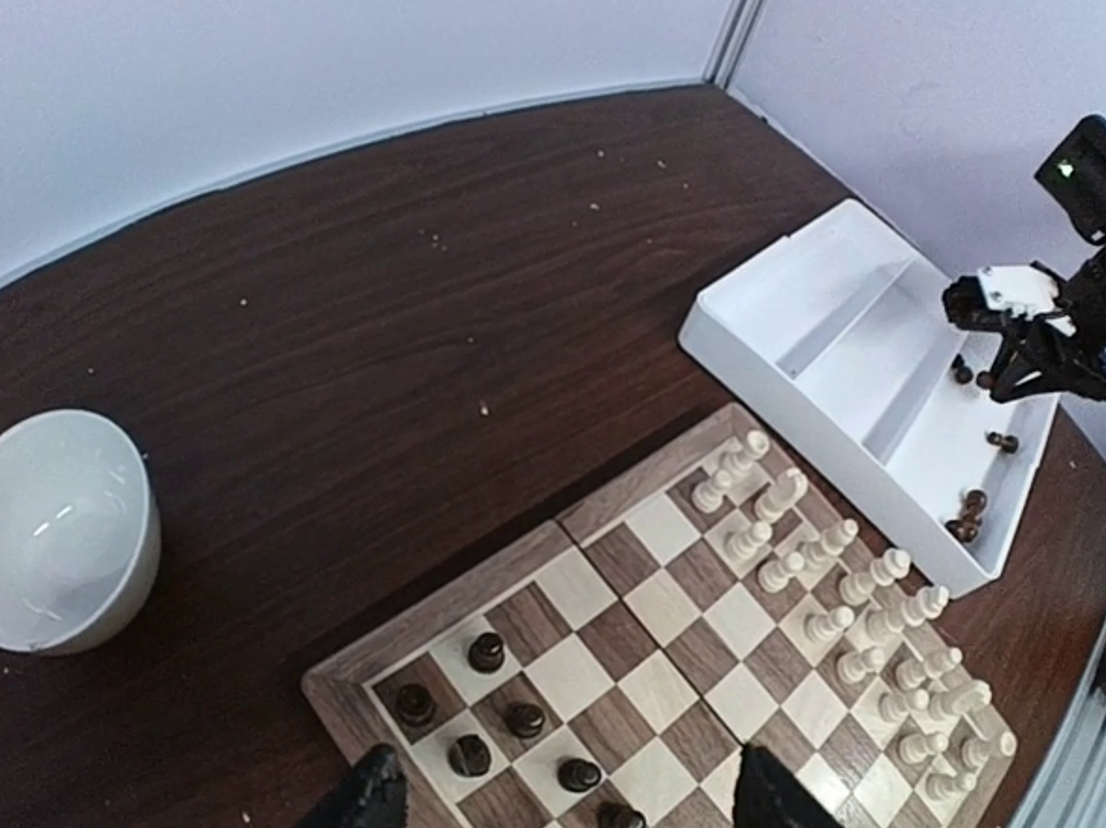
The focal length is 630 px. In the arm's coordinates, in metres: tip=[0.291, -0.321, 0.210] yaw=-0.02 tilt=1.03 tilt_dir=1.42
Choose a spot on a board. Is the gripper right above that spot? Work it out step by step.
Board: at (650, 644)
Spot straight below the gripper: (488, 805)
Gap right in the picture ≈ 0.072 m
Gap up in the picture ≈ 0.076 m
Picture right, in the arm's axes = (cos(yaw), sin(yaw)) = (cos(-0.02), sin(-0.02)) = (1.000, -0.020)
Picture up, in the arm's axes = (-sin(yaw), cos(yaw)) = (0.020, 1.000)
Move = gap right × picture right + gap up × picture up = 0.072 × (1.000, -0.020) + 0.076 × (0.020, 1.000) = (0.074, 0.075) m
Goal = tip + move = (0.291, -0.321) + (0.074, 0.075) = (0.365, -0.246) m
Length of the move = √(0.074² + 0.075²) = 0.105 m
Lined up (within 0.02 m)? 0.105 ≥ 0.02, so no
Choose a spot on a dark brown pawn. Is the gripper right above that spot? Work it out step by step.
Dark brown pawn: at (412, 705)
Spot straight below the gripper: (488, 805)
Gap right in the picture ≈ -0.034 m
Gap up in the picture ≈ 0.040 m
Picture right, in the arm's axes = (cos(yaw), sin(yaw)) = (cos(-0.02), sin(-0.02)) = (1.000, -0.020)
Picture up, in the arm's axes = (-sin(yaw), cos(yaw)) = (0.020, 1.000)
Move = gap right × picture right + gap up × picture up = -0.034 × (1.000, -0.020) + 0.040 × (0.020, 1.000) = (-0.033, 0.041) m
Goal = tip + move = (0.291, -0.321) + (-0.033, 0.041) = (0.258, -0.280) m
Length of the move = √((-0.033)² + 0.041²) = 0.053 m
Lined up (within 0.02 m)? 0.053 ≥ 0.02, so no
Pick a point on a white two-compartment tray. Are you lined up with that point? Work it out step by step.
White two-compartment tray: at (879, 382)
Spot straight below the gripper: (488, 805)
Gap right in the picture ≈ 0.281 m
Gap up in the picture ≈ 0.287 m
Picture right, in the arm's axes = (cos(yaw), sin(yaw)) = (cos(-0.02), sin(-0.02)) = (1.000, -0.020)
Picture up, in the arm's axes = (-sin(yaw), cos(yaw)) = (0.020, 1.000)
Move = gap right × picture right + gap up × picture up = 0.281 × (1.000, -0.020) + 0.287 × (0.020, 1.000) = (0.287, 0.281) m
Goal = tip + move = (0.291, -0.321) + (0.287, 0.281) = (0.578, -0.040) m
Length of the move = √(0.287² + 0.281²) = 0.402 m
Lined up (within 0.02 m)? 0.402 ≥ 0.02, so no
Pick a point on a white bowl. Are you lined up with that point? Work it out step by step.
White bowl: at (53, 522)
Spot straight below the gripper: (488, 805)
Gap right in the picture ≈ -0.234 m
Gap up in the picture ≈ 0.099 m
Picture right, in the arm's axes = (cos(yaw), sin(yaw)) = (cos(-0.02), sin(-0.02)) = (1.000, -0.020)
Picture up, in the arm's axes = (-sin(yaw), cos(yaw)) = (0.020, 1.000)
Move = gap right × picture right + gap up × picture up = -0.234 × (1.000, -0.020) + 0.099 × (0.020, 1.000) = (-0.232, 0.104) m
Goal = tip + move = (0.291, -0.321) + (-0.232, 0.104) = (0.059, -0.217) m
Length of the move = √((-0.232)² + 0.104²) = 0.254 m
Lined up (within 0.02 m)? 0.254 ≥ 0.02, so no
